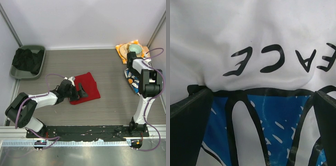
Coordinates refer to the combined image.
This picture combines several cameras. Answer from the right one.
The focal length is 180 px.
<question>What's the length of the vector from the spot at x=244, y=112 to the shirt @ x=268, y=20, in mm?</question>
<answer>about 72 millimeters</answer>
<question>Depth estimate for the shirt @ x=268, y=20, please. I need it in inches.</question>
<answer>about 5.1 inches</answer>
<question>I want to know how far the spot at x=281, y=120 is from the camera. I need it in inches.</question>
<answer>about 5.8 inches</answer>
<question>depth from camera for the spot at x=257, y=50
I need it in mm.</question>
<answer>about 131 millimeters</answer>
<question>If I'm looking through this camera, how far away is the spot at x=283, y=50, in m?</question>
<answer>about 0.135 meters</answer>
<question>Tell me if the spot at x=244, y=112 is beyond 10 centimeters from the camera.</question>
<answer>yep</answer>
